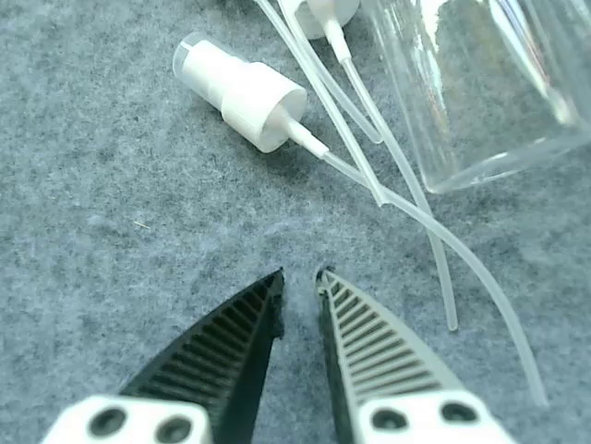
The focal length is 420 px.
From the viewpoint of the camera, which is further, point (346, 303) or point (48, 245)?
point (48, 245)

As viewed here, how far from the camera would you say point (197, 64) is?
0.131 m

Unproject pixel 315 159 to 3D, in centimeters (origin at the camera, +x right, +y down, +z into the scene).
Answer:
(0.7, -2.0, 13.9)

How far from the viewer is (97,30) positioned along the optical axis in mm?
158

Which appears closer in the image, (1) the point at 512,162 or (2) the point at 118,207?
(1) the point at 512,162

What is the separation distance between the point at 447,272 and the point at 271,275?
2.15 inches

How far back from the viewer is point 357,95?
0.453 feet

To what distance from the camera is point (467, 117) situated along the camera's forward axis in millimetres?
131

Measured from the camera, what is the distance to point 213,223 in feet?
0.474

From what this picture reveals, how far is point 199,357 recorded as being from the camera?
0.311 ft

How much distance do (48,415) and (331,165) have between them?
13.6 cm

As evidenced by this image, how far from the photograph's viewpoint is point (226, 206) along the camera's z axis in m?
0.144

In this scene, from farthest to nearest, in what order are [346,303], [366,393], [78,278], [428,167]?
[78,278], [428,167], [346,303], [366,393]

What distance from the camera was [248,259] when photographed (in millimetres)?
141

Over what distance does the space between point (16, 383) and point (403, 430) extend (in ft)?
0.492

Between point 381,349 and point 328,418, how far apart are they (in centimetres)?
5.3

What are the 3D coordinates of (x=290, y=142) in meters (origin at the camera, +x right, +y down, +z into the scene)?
(-0.002, -0.026, 0.141)

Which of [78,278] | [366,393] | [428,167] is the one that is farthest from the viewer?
[78,278]

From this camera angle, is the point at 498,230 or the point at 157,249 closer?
the point at 498,230

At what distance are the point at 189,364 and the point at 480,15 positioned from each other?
133mm

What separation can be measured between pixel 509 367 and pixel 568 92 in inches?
3.32

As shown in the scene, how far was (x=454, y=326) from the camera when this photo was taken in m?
0.127

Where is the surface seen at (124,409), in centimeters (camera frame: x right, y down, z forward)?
(-3.0, 3.3, 7.4)
